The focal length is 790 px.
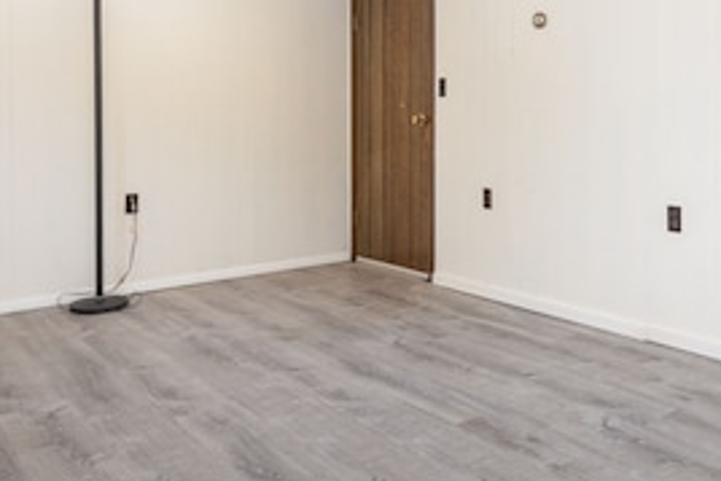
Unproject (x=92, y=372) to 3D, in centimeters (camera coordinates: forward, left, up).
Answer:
(352, 105, -51)

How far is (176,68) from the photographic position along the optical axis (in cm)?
497

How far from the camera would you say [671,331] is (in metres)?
3.46

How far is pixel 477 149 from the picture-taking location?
452cm

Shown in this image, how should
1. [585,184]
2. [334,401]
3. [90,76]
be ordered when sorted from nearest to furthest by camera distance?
1. [334,401]
2. [585,184]
3. [90,76]

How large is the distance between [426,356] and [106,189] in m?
2.35

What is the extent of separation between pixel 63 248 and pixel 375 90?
2120 mm

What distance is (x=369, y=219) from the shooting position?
18.3ft

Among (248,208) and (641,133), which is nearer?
(641,133)

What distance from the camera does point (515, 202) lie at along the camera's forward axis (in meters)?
4.30

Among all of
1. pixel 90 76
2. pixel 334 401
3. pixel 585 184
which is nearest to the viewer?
pixel 334 401

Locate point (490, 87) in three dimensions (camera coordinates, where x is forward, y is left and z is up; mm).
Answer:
(4360, -755, 881)

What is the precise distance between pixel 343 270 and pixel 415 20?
1752mm

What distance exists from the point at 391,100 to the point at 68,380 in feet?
8.84

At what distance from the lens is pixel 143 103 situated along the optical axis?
16.1ft

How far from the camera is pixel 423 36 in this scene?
191 inches

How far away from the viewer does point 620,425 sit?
104 inches

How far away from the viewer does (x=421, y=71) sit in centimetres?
492

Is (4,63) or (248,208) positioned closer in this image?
(4,63)

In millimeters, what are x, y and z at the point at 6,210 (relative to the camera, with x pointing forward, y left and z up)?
(4600, 1842, 194)

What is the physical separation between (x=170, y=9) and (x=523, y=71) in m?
2.22

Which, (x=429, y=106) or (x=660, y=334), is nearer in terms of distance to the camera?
(x=660, y=334)

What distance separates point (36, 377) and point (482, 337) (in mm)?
1872
